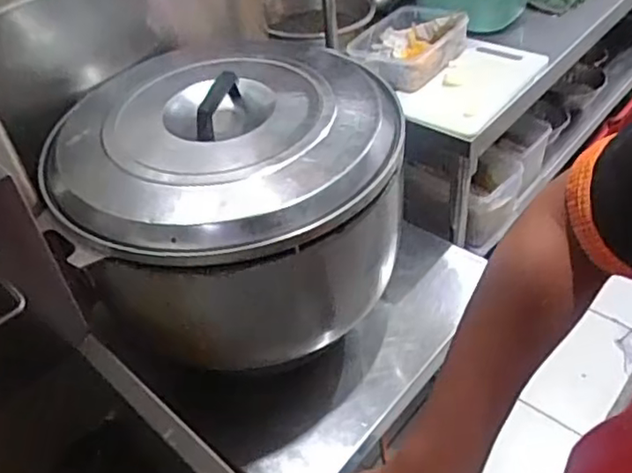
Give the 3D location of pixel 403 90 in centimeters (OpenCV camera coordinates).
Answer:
(16.9, -28.4, 122.2)

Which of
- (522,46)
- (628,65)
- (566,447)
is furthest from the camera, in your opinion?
(628,65)

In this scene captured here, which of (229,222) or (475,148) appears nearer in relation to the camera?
(229,222)

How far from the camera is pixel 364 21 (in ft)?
4.232

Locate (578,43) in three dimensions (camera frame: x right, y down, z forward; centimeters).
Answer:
(58.0, -42.6, 137.6)

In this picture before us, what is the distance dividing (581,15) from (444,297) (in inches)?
29.50

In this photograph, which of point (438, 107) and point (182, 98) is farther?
point (438, 107)

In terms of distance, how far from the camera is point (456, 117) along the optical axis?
114.1cm

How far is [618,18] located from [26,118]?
1362 millimetres

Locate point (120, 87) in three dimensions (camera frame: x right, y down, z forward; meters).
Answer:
(-0.331, -0.252, 1.084)

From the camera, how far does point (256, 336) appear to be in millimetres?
928

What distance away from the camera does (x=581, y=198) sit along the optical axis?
0.458 meters

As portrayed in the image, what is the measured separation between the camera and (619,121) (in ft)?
6.353

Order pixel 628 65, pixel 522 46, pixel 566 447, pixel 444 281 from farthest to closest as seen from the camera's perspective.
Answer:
pixel 628 65
pixel 522 46
pixel 444 281
pixel 566 447

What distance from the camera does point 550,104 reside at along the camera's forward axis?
171.8cm

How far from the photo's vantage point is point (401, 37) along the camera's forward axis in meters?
1.368

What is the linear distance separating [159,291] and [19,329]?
178mm

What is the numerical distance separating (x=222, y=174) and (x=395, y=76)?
0.539 meters

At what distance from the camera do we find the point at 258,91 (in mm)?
955

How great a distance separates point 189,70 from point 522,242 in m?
0.651

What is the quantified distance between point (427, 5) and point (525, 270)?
1.029 m

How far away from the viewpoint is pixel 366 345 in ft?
3.756

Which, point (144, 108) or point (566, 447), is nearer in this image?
point (566, 447)
